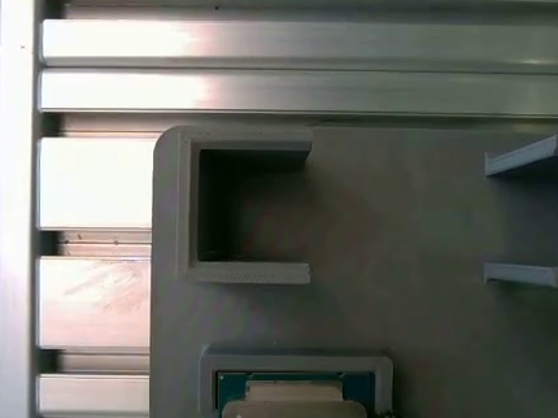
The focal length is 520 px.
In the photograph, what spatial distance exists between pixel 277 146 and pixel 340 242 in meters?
0.049

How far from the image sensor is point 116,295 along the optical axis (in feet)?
0.558

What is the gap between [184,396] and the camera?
162 mm

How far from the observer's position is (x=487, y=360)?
16.7 cm

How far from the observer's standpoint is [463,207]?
0.555 feet

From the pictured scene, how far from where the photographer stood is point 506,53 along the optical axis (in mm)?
180

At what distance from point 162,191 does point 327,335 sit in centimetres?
7.1

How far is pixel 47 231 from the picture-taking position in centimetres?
17.3

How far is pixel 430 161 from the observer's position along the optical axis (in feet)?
0.558

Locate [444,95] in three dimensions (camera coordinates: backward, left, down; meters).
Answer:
(-0.178, -0.056, -0.038)

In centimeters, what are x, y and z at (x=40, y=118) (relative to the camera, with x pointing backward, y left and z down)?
(-17.4, 8.1, -3.1)

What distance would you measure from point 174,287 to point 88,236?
0.036 meters

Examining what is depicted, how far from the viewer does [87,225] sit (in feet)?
0.563

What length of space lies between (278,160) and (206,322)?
2.28 inches

